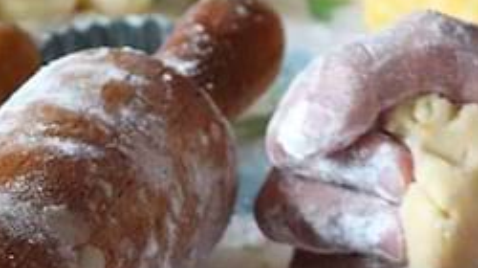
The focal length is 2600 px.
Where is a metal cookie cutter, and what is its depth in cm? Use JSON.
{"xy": [108, 35], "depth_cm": 128.4}
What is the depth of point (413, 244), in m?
1.057
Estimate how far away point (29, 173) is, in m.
1.006
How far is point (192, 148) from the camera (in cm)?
106.8
